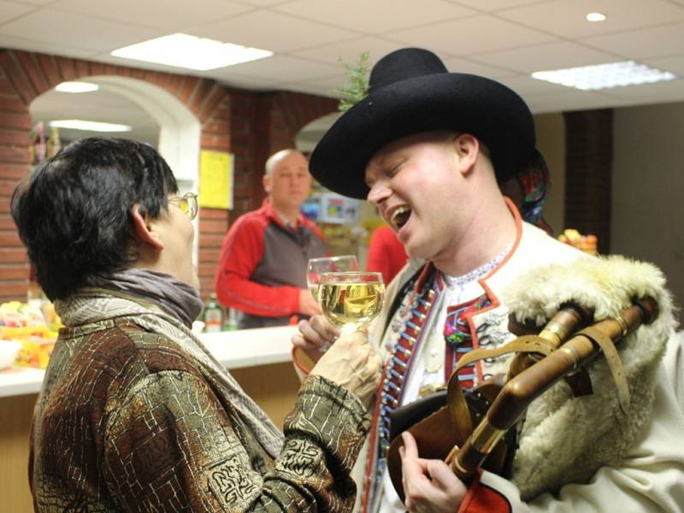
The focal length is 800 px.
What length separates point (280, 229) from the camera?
4859 millimetres

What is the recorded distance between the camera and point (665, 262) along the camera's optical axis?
10.5m

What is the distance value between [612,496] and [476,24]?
3.83 meters

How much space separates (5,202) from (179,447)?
4925mm

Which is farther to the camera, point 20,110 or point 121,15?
point 20,110

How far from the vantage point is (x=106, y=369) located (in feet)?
3.85

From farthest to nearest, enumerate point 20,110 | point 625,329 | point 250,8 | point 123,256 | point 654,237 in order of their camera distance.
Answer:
point 654,237
point 20,110
point 250,8
point 123,256
point 625,329

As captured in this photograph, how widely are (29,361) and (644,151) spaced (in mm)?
9531

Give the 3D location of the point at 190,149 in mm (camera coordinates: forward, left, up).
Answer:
(6707, 1268, 896)

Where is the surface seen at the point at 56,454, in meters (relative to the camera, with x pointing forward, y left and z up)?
(1.19, 0.42, -0.29)

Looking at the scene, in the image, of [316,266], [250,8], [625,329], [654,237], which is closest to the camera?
[625,329]

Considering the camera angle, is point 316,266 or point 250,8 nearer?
point 316,266

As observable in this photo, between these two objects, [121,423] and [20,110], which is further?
[20,110]

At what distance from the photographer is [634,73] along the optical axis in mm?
6250

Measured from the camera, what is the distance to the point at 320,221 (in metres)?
8.64

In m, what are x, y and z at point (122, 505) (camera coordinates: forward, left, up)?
(1.17, 0.32, -0.36)

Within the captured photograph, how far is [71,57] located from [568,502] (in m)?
5.43

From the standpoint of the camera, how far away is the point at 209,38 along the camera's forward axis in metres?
5.07

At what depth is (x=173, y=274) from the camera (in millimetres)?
1364

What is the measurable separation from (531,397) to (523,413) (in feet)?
0.32

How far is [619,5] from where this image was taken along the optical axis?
4195 millimetres

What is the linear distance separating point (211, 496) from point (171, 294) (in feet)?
1.17

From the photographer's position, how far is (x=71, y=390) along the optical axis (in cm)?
119
